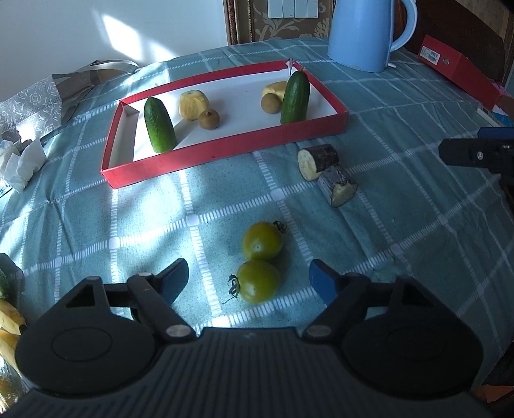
the depth move for the small brown round fruit at (209,118) to reach the round green tomato at (259,279), relative to the camera, is closer
The light blue electric kettle, when compared with the small brown round fruit at (209,118) in the photo, sits on the right.
Left/right direction to push the light blue electric kettle to the peeled yellow fruit at (193,102): left.
the depth move for the peeled yellow fruit at (193,102) to reach the round green tomato at (259,279), relative to the camera, is closer
The horizontal direction the light blue electric kettle must move in the image to reach the round green tomato at (259,279) is left.
The round green tomato at (259,279) is the target; the vertical direction the small brown round fruit at (209,118) needs to travel in the image is down.
With the light blue electric kettle as reference, camera depth of the round green tomato at (259,279): closer.
Vertical direction in the photo, the light blue electric kettle to the small brown round fruit at (209,118): down.
